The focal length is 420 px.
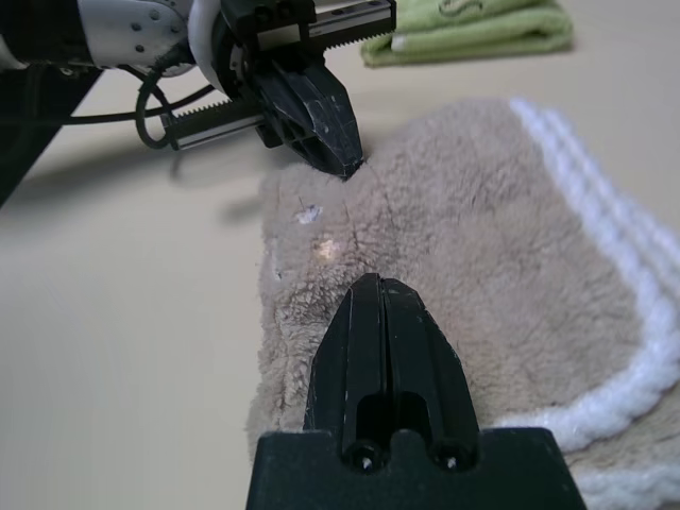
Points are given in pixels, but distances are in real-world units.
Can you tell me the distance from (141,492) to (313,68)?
179 mm

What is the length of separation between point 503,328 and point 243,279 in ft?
0.39

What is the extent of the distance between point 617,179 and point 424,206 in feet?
0.49

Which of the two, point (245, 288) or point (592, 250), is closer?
point (592, 250)

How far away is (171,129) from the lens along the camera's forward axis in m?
0.21

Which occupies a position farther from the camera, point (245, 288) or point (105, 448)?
point (245, 288)

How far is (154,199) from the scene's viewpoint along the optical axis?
25.6 cm

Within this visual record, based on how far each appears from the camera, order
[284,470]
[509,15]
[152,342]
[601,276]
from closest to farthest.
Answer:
[284,470] < [601,276] < [152,342] < [509,15]

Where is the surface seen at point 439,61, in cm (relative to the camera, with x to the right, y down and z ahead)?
(9.5, -17.8, 37.7)

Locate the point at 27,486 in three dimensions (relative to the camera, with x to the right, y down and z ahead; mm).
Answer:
(-99, 74, 135)

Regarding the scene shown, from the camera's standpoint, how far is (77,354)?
0.566ft

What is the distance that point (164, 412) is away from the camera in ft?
0.49

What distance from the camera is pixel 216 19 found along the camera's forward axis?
0.655 feet

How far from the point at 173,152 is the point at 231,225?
4.36 inches

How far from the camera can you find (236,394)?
151mm

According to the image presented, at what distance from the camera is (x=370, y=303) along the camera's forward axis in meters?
0.10

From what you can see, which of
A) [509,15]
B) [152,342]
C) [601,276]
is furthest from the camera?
[509,15]

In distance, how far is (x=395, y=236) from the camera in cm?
13.9

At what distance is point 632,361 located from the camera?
0.10 metres

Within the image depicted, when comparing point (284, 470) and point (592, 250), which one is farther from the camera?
point (592, 250)

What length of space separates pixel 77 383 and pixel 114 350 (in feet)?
0.06

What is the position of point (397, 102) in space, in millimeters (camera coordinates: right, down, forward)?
(49, -120, 325)

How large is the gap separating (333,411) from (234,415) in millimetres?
83
